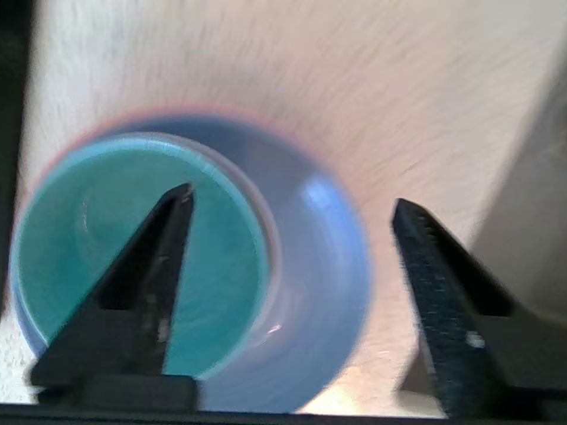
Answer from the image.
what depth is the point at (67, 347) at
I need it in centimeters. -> 7.0 cm
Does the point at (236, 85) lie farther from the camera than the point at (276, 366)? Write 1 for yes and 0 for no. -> 0
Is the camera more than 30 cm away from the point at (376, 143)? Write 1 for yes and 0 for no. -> 0
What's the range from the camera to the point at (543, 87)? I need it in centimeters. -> 24.4 cm
